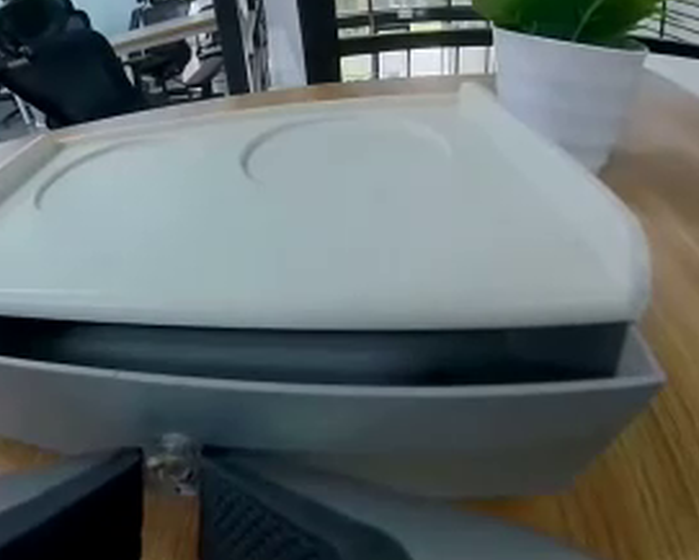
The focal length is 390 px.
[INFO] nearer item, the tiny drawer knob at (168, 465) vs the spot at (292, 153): the tiny drawer knob at (168, 465)
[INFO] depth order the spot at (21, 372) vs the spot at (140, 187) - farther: the spot at (140, 187)
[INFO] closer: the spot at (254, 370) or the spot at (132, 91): the spot at (254, 370)
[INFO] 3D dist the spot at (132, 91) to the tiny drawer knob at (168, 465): 1.17 meters
